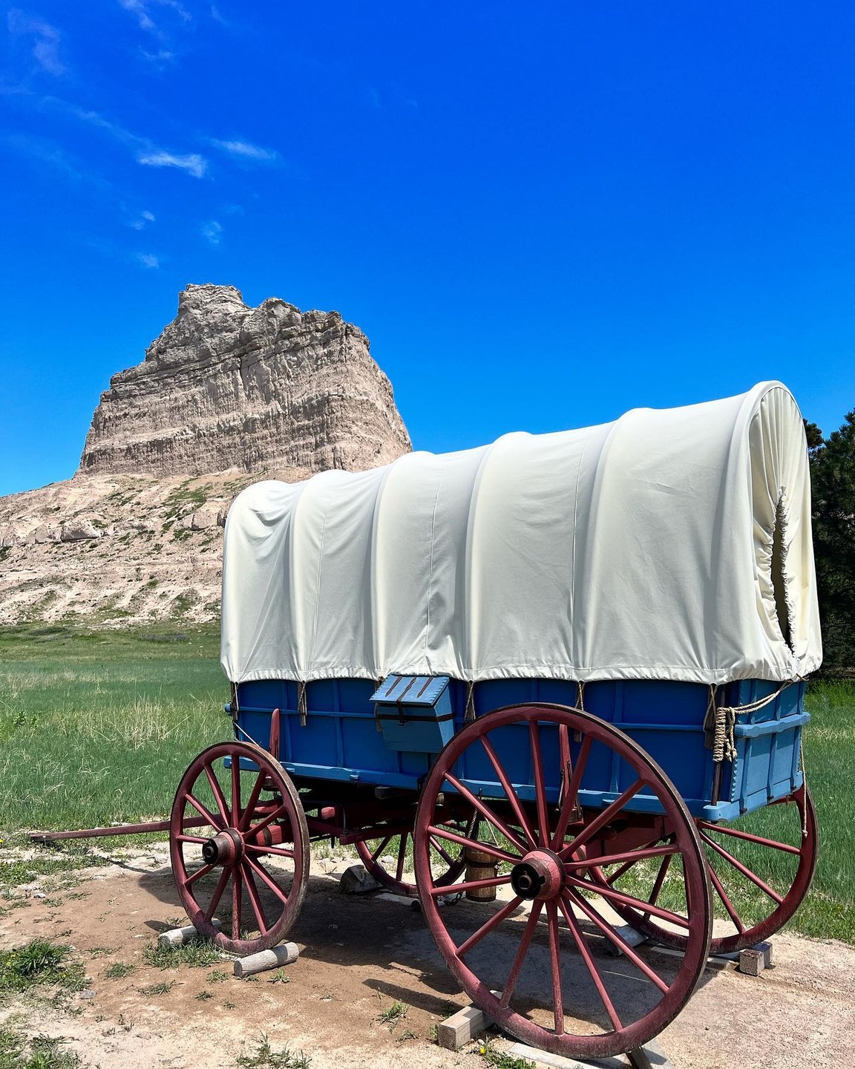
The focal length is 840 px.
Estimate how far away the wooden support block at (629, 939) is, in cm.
589.5
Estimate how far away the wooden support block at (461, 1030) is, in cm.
443.8
